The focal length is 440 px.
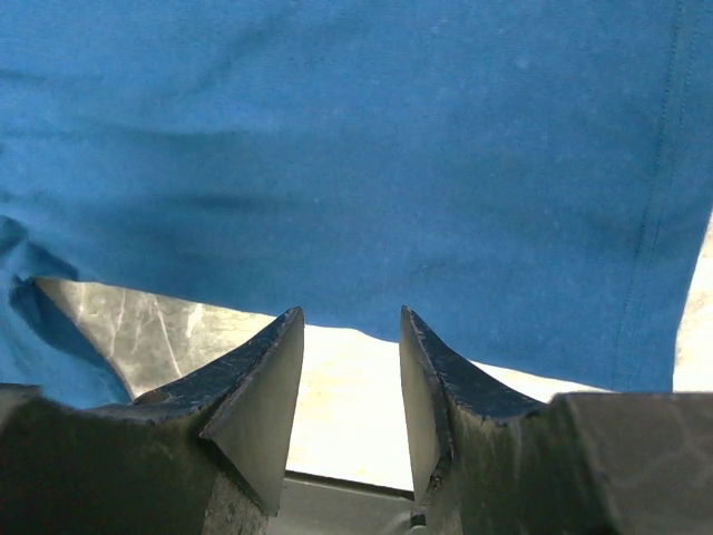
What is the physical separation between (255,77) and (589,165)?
16.1 centimetres

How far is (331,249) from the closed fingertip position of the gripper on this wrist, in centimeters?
9.3

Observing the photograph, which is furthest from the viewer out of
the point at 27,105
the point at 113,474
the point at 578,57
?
the point at 27,105

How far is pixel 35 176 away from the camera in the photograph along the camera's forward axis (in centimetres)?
26.1

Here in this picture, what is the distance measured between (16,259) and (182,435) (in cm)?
31.3

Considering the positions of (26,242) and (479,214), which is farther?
(26,242)

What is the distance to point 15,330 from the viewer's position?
0.31m

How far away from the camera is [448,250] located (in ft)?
0.73

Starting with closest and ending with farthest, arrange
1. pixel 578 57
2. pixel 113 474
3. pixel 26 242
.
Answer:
1. pixel 113 474
2. pixel 578 57
3. pixel 26 242

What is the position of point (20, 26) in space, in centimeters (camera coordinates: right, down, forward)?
(-18.0, -12.5, 22.7)

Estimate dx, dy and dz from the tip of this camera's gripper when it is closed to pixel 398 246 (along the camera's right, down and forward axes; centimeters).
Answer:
(2.2, -2.8, 7.9)

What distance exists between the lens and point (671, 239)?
196 mm

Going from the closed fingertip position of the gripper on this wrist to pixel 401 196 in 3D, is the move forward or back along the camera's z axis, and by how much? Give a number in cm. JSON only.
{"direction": "forward", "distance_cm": 6.9}

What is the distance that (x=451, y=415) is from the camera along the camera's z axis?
0.07m

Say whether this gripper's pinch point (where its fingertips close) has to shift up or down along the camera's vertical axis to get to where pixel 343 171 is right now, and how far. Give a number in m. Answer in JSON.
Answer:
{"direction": "up", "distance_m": 0.066}

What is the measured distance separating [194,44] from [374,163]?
105 mm

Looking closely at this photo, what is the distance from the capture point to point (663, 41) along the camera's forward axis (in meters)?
0.17

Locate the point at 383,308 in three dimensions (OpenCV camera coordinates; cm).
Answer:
(1.0, 2.4, 24.4)

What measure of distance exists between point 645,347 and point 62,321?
14.19 inches

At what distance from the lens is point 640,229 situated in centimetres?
19.8

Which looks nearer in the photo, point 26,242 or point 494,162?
point 494,162

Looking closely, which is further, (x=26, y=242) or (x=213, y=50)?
(x=26, y=242)

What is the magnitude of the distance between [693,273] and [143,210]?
28.8cm

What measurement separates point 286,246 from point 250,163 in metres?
0.05

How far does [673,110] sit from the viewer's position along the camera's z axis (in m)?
0.18

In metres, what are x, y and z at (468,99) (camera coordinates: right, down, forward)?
(0.046, -0.074, 0.195)

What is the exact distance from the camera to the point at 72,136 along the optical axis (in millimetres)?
245
